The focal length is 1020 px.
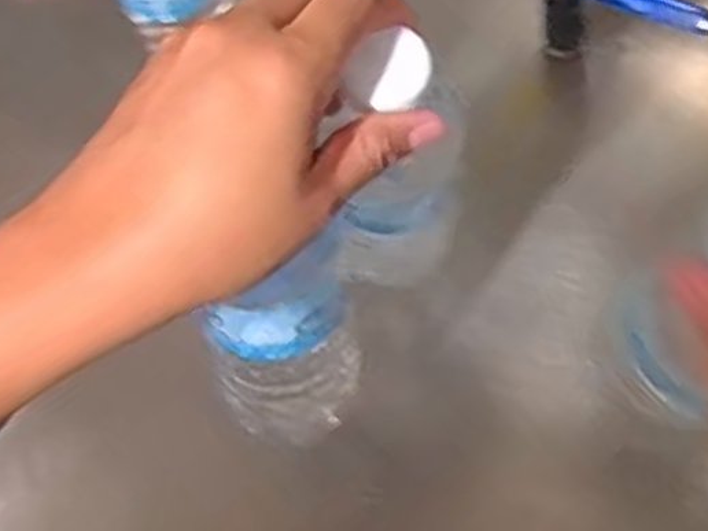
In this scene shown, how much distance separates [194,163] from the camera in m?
0.31

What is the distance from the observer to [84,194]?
0.32 metres

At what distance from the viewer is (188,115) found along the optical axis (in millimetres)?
307

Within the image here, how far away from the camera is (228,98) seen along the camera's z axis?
30.4cm

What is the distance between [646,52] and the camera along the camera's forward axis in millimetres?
614

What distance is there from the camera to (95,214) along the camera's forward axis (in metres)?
0.32

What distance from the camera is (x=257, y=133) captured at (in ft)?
0.99

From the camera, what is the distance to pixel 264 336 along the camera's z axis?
395 mm

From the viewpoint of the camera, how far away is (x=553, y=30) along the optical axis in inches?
25.19
